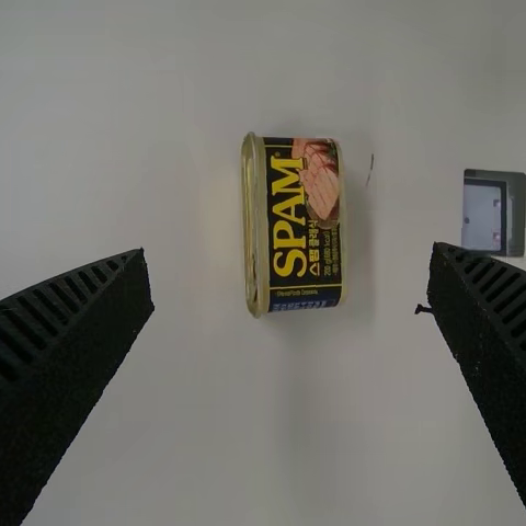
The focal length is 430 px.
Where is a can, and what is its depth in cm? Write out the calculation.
Location: (295, 230)
Endpoints: (292, 138), (297, 309)
Apparent size = √((297 - 292)² + (309 - 138)²) = 171 px
True size ≈ 9.2 cm
Depth = focal length · true size / apparent size = 430 · 9.2 / 171 = 23.1 cm
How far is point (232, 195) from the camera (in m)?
0.27
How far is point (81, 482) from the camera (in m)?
0.26
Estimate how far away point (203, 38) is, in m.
0.27
